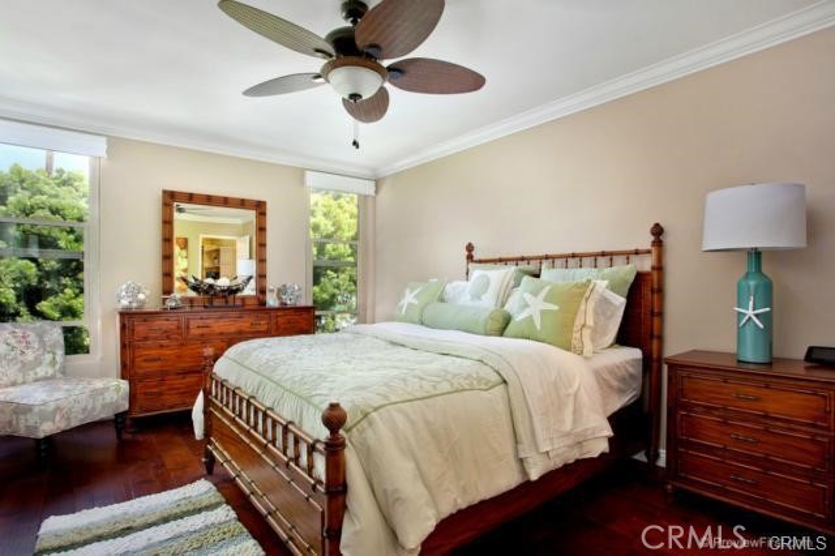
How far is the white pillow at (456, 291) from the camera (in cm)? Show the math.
Opposite edges: (442, 292), (466, 292)
Actual size ~ 18.6 cm
Apparent size = 466 - 442 = 24 px
Focal length ~ 440 px
Distance from the camera = focal length * actual size / apparent size = 440 * 18.6 / 24 = 341.0 cm
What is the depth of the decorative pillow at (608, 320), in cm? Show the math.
Opposite edges: (608, 289), (594, 351)
Actual size ~ 38.7 cm
Apparent size = sqrt((608 - 594)**2 + (351 - 289)**2) = 64 px
Distance from the camera = focal length * actual size / apparent size = 440 * 38.7 / 64 = 266.1 cm
